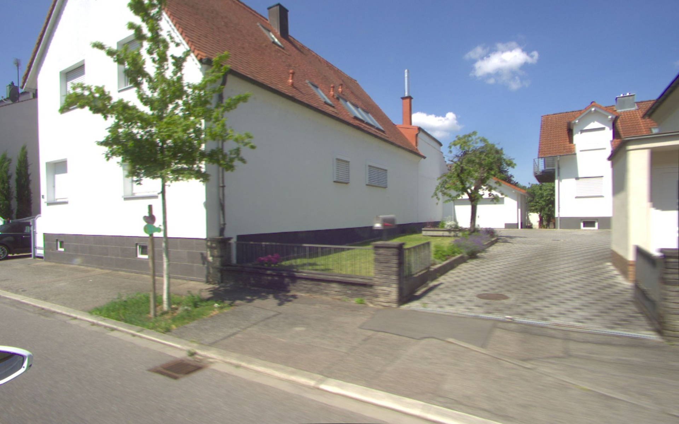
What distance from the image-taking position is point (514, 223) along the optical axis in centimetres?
2338

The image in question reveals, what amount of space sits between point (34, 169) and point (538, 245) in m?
27.7

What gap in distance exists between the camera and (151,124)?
18.0ft

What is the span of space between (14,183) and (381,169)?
21.4 m

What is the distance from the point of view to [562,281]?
23.1 ft

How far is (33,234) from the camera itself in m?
13.3

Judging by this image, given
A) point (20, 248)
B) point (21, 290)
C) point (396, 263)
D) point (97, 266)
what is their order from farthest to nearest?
1. point (20, 248)
2. point (97, 266)
3. point (21, 290)
4. point (396, 263)

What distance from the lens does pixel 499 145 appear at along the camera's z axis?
12926 millimetres

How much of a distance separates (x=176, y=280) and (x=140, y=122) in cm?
388

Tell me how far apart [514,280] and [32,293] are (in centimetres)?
1003

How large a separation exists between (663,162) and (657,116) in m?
5.87

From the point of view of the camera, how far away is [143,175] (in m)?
5.60

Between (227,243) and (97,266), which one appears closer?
(227,243)

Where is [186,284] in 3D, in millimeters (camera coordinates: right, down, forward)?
(-3389, 1405, 7661)

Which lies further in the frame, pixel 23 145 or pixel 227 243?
pixel 23 145

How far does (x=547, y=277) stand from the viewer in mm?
7503

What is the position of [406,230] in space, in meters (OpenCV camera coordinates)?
(3.47, 0.61, 18.22)

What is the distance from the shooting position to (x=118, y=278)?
878 centimetres

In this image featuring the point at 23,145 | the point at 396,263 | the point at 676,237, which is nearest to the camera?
the point at 396,263

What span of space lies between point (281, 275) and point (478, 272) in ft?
15.6

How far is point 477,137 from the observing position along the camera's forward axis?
1355 centimetres

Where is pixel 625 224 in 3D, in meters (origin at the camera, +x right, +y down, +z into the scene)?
(5.89, 0.13, 7.15)

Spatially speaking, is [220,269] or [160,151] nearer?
[160,151]
